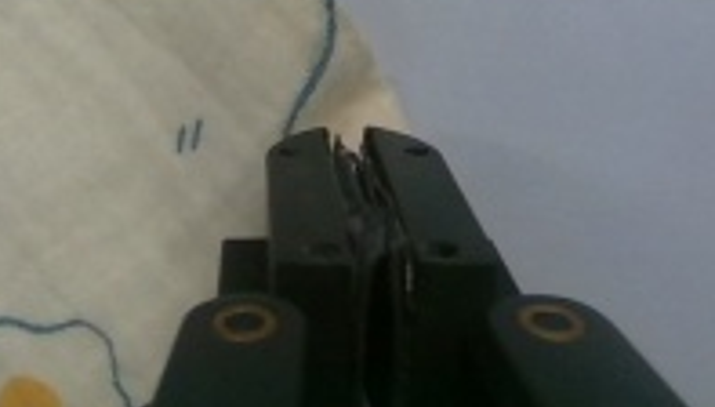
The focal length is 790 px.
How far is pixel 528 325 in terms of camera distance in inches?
2.86

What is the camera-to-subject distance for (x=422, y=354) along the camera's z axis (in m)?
0.078

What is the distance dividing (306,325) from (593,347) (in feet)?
0.080

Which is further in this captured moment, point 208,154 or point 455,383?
point 208,154

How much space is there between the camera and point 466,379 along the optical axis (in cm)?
7.7

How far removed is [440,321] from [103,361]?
0.141ft

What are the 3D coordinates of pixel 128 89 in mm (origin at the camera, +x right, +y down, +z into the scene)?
(-35, -17, 117)

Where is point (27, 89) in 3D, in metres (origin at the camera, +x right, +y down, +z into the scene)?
(-0.052, -0.018, 0.118)

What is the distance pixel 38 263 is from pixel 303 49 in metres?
0.049

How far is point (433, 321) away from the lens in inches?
3.06

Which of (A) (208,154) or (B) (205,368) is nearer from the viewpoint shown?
(B) (205,368)

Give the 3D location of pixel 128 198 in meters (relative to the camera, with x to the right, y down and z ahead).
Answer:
(-0.032, -0.001, 0.108)

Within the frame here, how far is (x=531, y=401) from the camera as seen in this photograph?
6.4cm

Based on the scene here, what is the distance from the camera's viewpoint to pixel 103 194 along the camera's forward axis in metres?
0.108

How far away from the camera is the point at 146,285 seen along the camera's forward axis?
0.101 m

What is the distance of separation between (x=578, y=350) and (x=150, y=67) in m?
0.078

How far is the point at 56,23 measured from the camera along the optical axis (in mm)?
124

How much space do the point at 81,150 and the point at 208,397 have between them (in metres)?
0.062

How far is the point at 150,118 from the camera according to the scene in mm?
115
